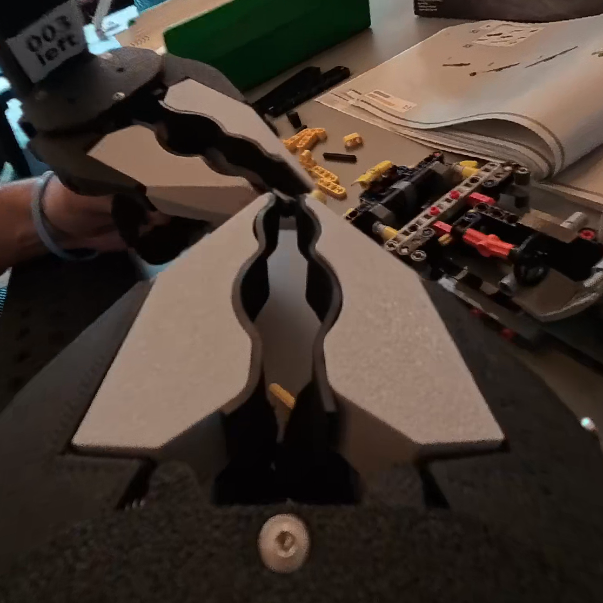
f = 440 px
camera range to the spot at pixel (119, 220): 0.20 m
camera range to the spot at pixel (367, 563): 0.05 m
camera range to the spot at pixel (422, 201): 0.26 m
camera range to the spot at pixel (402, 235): 0.22 m
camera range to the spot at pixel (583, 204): 0.24 m
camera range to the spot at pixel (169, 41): 0.43 m
